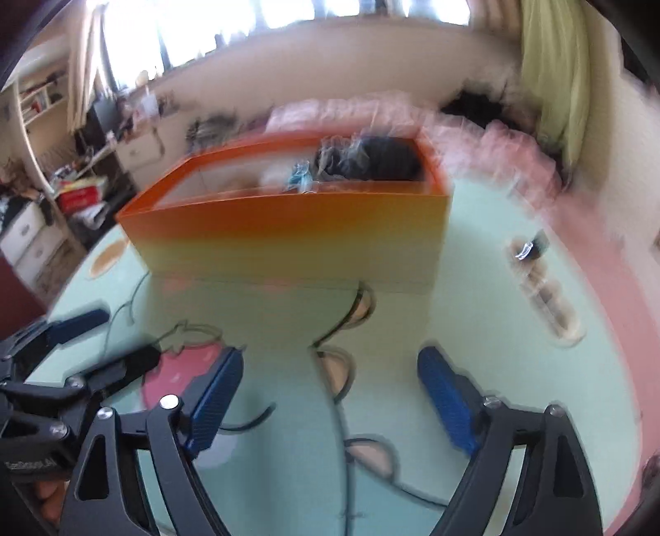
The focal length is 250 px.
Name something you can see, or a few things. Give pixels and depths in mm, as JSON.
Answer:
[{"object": "box", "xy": [297, 235], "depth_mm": 141}, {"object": "mat", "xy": [494, 329], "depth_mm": 126}]

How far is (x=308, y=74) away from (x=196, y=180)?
40.64 inches

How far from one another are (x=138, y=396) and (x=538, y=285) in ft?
0.932

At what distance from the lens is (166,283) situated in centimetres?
18.5

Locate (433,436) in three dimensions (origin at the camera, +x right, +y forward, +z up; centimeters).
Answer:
(4.7, 9.4, -7.0)

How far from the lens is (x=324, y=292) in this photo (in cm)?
15.9

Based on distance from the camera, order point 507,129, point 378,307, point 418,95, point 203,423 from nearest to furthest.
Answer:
1. point 203,423
2. point 378,307
3. point 507,129
4. point 418,95

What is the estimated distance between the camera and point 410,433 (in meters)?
0.097

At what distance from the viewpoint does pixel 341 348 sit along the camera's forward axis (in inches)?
5.21

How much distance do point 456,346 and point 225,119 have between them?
134.6 cm

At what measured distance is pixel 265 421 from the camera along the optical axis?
4.26 inches

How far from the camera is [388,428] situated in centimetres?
10.0

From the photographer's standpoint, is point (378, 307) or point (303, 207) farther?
point (378, 307)

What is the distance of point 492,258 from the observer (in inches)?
6.48

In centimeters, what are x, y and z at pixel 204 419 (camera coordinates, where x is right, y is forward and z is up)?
(-4.1, 6.8, -4.5)

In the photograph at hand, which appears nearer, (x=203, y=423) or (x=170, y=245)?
(x=203, y=423)

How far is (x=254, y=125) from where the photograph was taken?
1044mm

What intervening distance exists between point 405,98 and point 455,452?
1235 mm
